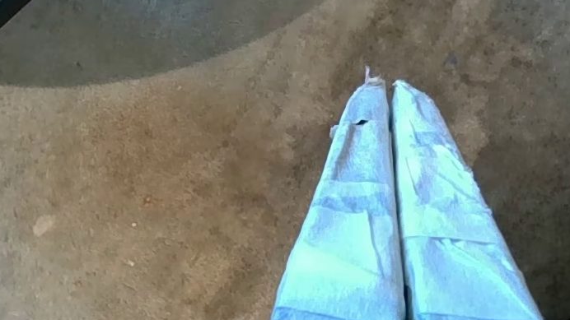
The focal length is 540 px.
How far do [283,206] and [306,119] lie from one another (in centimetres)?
10.0

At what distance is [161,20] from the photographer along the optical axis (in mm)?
610

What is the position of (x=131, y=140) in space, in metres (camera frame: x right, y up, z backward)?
(-0.171, 0.023, -0.622)

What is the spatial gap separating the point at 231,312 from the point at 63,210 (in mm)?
223

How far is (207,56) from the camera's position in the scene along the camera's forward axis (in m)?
0.606

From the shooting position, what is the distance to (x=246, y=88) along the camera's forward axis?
60.2 centimetres

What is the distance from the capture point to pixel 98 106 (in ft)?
2.049

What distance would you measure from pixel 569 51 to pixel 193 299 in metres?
0.502

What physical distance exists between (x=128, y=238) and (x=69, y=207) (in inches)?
3.01

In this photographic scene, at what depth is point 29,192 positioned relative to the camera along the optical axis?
0.640 metres

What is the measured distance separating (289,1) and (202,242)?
288mm

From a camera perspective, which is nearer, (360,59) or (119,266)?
(360,59)

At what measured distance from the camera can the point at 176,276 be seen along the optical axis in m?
0.624

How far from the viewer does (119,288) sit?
633mm

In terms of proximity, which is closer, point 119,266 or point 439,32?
point 439,32

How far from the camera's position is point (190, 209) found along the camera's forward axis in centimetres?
61.8

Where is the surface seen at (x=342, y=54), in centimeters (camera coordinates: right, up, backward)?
(6.4, 11.7, -58.7)

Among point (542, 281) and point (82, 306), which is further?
point (82, 306)

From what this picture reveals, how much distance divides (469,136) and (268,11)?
0.264 m

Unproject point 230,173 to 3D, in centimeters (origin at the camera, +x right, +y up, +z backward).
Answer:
(-6.0, -1.4, -61.0)

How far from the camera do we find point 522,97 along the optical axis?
22.24 inches
